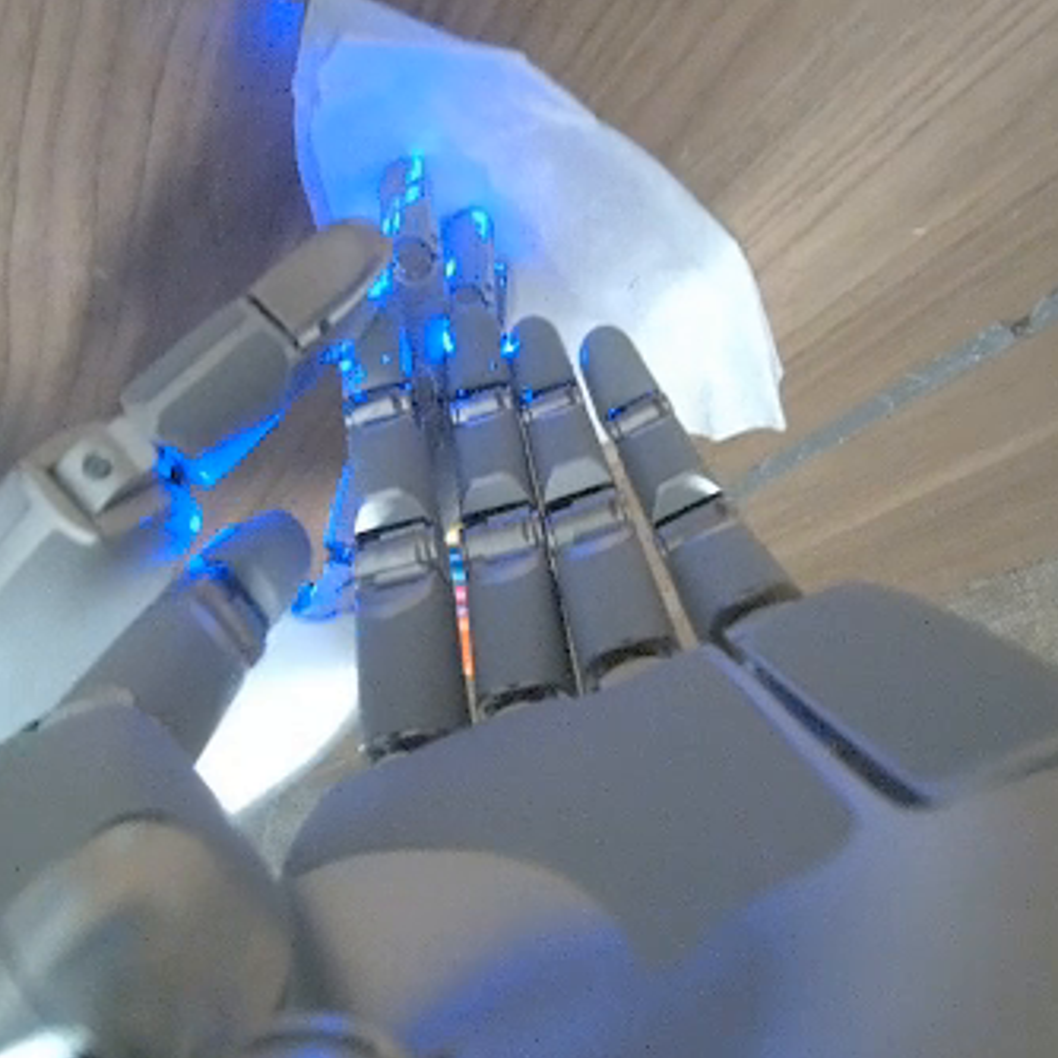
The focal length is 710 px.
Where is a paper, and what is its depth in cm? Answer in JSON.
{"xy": [616, 248], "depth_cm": 20.4}
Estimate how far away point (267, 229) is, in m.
0.198
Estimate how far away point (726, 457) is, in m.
0.318
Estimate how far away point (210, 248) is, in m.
0.202
